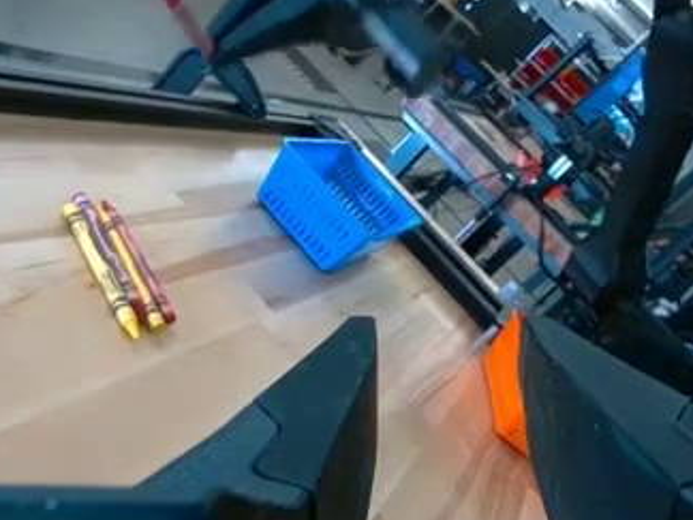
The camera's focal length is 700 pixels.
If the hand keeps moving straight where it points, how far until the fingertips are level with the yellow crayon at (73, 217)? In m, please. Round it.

0.26

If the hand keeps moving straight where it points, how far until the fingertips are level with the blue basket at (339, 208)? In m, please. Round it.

0.43

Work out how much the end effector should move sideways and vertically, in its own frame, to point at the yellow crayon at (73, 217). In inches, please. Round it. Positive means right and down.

[-7, 3]

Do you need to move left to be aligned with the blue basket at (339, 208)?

yes

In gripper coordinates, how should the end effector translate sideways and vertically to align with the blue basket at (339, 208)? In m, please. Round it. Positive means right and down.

[-0.06, 0.11]

